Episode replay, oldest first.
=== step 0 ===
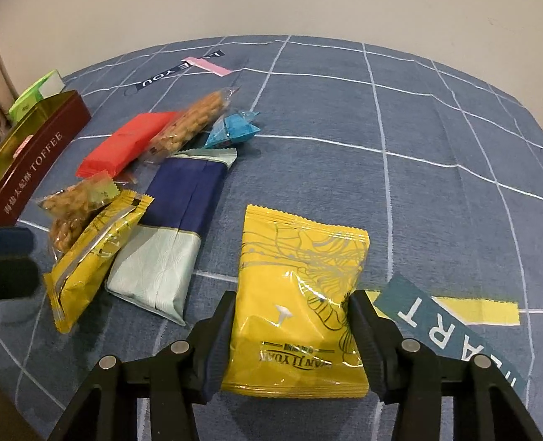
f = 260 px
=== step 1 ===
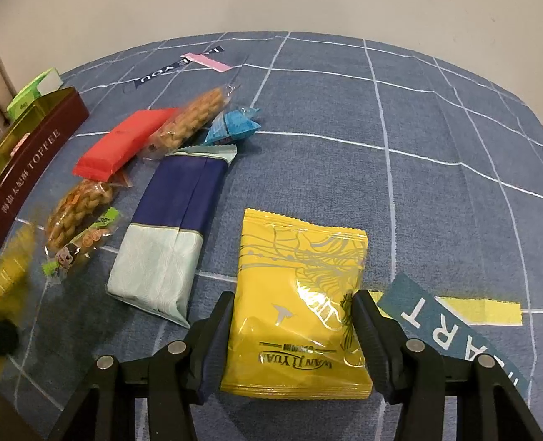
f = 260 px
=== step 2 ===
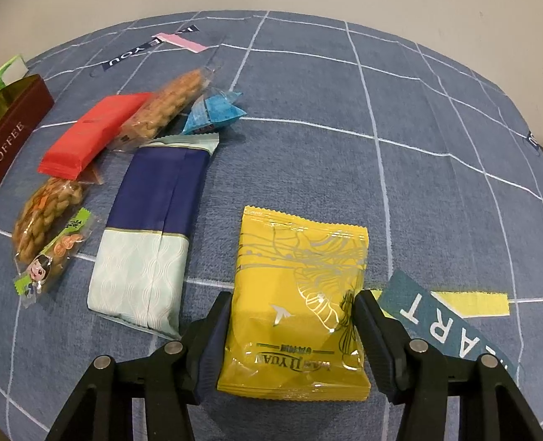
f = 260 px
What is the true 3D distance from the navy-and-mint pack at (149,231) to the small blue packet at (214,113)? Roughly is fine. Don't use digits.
Nine centimetres.
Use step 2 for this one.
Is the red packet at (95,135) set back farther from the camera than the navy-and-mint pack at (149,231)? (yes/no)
Yes.
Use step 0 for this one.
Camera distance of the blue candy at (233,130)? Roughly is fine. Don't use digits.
Eighteen centimetres.
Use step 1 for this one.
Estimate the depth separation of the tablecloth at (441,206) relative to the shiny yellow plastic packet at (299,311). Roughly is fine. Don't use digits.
Five centimetres.
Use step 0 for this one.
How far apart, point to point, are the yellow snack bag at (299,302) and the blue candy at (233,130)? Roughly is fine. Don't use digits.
Thirteen centimetres.
